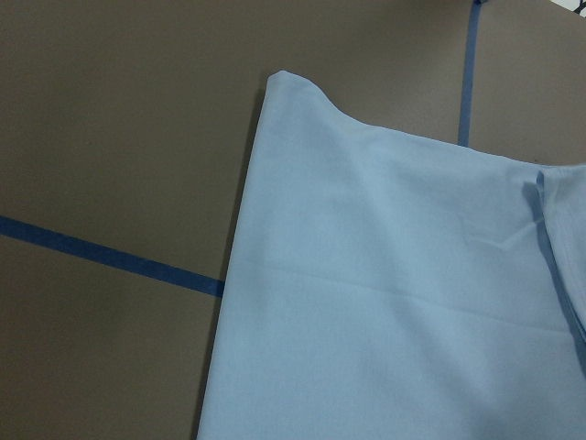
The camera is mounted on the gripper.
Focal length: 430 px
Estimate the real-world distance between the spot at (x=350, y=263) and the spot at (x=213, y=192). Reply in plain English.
Close to 10.1 cm.
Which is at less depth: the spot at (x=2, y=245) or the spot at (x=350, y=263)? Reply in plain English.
That would be the spot at (x=2, y=245).
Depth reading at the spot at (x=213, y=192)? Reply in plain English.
27.7 cm from the camera.
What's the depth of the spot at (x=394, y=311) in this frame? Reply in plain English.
I'd estimate 28.0 cm.
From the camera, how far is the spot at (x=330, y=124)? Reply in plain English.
It's about 30.9 cm away.
